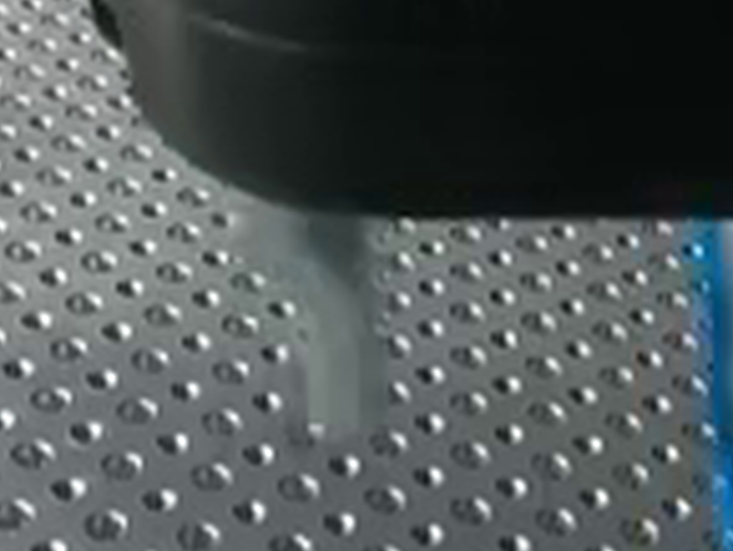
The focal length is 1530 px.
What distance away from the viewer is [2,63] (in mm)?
499

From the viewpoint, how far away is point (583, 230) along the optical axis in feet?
1.512

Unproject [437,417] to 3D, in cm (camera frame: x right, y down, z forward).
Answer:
(1.7, 3.5, 37.6)

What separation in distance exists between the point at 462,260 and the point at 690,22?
345 millimetres

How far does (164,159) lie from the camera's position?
46.2 centimetres

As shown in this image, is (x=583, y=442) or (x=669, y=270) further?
(x=669, y=270)

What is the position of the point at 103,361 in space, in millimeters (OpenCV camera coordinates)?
(-64, 21, 377)

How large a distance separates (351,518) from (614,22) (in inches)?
10.23

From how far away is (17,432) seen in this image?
35.1 centimetres

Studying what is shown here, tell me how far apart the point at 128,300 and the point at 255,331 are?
0.034 m

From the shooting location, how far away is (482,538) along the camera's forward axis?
341 mm

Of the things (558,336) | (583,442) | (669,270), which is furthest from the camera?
(669,270)

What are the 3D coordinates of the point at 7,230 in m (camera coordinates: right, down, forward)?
(-0.097, -0.012, 0.419)

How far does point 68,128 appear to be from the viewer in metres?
0.470

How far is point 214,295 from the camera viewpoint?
1.338 ft

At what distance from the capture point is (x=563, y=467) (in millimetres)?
368

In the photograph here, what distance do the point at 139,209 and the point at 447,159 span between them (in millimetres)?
344

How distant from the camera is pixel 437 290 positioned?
42.5 cm

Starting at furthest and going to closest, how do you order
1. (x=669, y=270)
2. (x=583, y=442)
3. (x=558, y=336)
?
1. (x=669, y=270)
2. (x=558, y=336)
3. (x=583, y=442)

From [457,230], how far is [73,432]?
14.4cm

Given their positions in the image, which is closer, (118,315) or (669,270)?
(118,315)

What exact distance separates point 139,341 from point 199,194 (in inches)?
3.00
